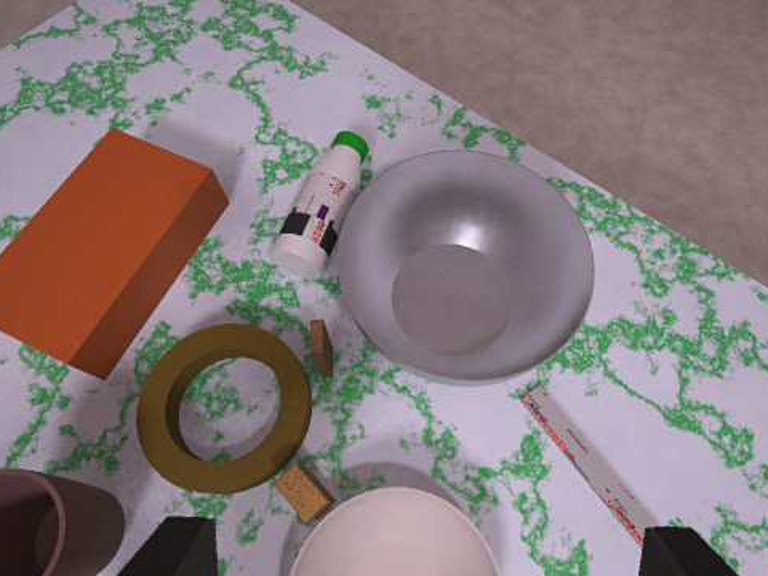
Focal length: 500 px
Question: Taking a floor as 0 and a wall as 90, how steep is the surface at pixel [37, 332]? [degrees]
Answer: 0

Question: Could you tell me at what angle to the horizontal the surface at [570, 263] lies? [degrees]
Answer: 76

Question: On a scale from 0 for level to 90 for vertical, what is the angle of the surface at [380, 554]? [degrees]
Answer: 1

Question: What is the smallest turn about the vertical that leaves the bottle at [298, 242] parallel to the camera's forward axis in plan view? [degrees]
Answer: 19

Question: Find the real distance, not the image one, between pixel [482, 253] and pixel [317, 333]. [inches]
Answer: 6.5

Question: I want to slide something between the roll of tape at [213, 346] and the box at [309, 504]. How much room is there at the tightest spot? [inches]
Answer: 0.5

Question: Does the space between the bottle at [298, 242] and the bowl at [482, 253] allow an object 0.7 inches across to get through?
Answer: yes

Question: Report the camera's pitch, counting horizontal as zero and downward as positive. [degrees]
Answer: 67

